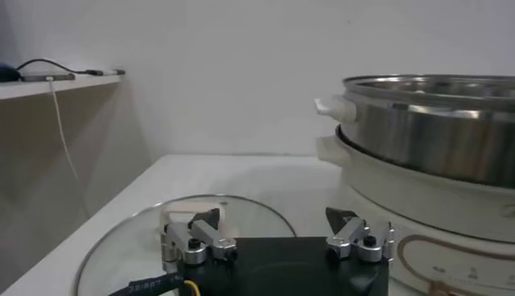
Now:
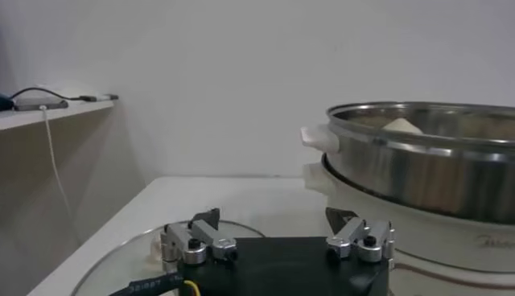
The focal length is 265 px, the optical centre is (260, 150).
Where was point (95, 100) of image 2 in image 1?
[101, 74]
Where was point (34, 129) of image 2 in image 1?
[42, 104]
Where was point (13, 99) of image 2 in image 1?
[19, 70]
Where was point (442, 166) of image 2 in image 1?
[468, 130]
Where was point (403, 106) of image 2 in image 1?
[423, 79]
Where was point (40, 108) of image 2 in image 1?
[47, 79]
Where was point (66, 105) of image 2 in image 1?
[73, 78]
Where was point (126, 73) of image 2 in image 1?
[133, 47]
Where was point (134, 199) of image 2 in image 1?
[143, 175]
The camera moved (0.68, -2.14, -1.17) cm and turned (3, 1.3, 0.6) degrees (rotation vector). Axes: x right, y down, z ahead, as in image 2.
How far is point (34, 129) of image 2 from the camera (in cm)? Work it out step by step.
Same point in image 1: (42, 104)
Lens distortion: small
Without the rotation = (42, 104) rotated by (-3, -1.3, -0.6) degrees = (33, 120)
Parallax in y = 120 - 129 = -9 px, too small to triangulate
Estimated depth ~ 69.9 cm
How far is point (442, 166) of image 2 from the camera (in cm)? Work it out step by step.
Same point in image 1: (468, 130)
Lens distortion: small
Without the rotation = (468, 130) rotated by (-3, -1.3, -0.6) degrees = (458, 142)
Parallax in y = 142 - 166 = -24 px
Pixels from centre = 142 - 150 = -8 px
Depth = (focal length * move down - pixels from centre * move ahead) / parallax = (265 * (-2.14) - (-8) * (-1.17)) / (-24) = (-567.1 - 9.36) / (-24) = -576.46 / (-24) = 24.0 cm
